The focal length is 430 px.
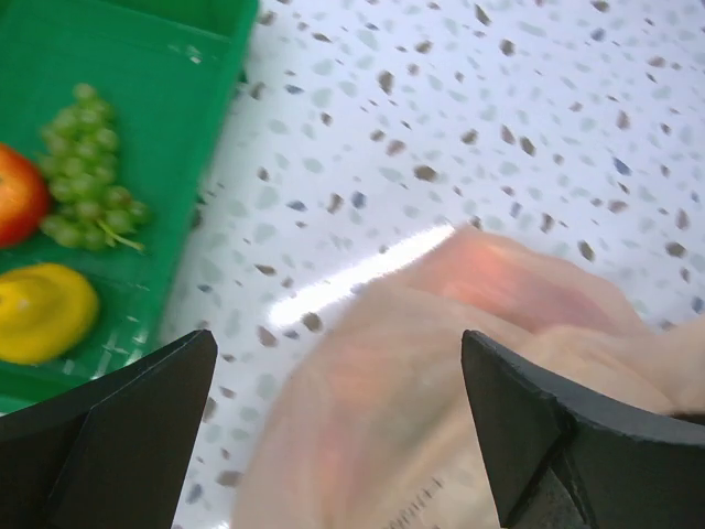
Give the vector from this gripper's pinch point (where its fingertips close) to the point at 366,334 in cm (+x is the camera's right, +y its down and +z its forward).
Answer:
(1.3, 2.2, 15.0)

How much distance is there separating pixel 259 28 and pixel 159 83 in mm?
112

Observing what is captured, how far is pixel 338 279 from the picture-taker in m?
0.384

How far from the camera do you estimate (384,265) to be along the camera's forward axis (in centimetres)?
39.1

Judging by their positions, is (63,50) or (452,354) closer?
(452,354)

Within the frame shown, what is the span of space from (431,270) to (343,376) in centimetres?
10.6

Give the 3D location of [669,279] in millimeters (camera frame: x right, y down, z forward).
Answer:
(308, 11, 423)

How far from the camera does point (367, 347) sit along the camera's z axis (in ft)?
0.961

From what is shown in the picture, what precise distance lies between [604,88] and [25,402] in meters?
0.587

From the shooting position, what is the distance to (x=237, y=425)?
35.1 centimetres

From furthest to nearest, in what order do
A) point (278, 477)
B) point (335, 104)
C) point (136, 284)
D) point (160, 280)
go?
point (335, 104) > point (136, 284) > point (160, 280) > point (278, 477)

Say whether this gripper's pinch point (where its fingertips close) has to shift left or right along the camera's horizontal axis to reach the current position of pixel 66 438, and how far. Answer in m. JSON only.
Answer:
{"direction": "left", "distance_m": 0.041}

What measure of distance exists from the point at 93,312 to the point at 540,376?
0.332 m

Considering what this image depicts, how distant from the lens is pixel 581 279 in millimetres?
339

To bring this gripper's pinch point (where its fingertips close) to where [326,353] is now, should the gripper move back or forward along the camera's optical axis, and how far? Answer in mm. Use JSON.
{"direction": "forward", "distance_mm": 146}

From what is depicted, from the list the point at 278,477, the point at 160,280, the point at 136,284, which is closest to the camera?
the point at 278,477

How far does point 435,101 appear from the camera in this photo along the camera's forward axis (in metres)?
0.429

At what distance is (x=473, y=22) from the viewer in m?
0.452

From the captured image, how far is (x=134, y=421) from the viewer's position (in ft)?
0.309

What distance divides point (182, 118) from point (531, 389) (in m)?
0.395

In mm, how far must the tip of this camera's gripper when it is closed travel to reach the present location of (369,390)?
146

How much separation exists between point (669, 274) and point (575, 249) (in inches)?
3.99

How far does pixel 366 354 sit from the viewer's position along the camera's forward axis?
291 millimetres

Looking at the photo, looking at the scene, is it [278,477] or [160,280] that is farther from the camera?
[160,280]

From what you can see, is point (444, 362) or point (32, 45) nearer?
point (444, 362)

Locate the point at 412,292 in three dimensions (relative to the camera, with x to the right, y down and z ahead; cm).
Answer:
(3.8, 1.8, 31.0)

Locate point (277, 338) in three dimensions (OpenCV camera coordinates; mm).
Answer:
(-71, 61, 368)
